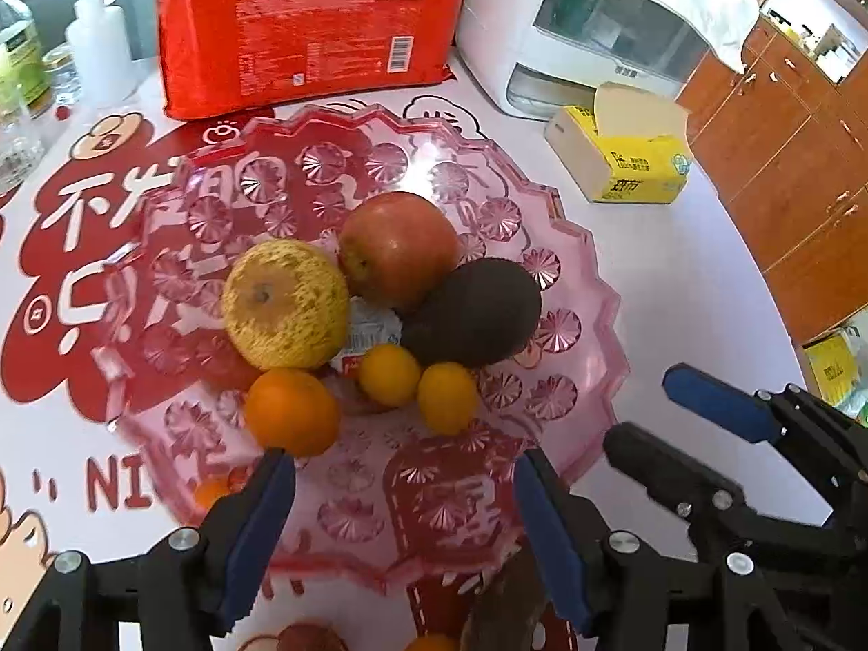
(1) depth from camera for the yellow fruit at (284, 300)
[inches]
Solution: Maybe 7.6 in.
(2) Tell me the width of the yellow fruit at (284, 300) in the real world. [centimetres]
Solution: Something like 6.4 cm.
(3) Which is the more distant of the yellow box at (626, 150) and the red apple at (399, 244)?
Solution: Probably the yellow box.
